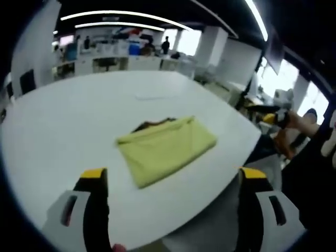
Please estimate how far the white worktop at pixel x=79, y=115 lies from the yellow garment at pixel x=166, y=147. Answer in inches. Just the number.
16.4
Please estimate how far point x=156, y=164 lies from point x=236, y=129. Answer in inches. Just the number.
20.8
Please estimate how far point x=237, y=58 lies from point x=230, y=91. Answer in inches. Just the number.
114.1
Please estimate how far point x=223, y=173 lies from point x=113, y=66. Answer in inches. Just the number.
136.6
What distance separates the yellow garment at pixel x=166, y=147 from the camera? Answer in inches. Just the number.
14.8
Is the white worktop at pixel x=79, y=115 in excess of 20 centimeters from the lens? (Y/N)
Y
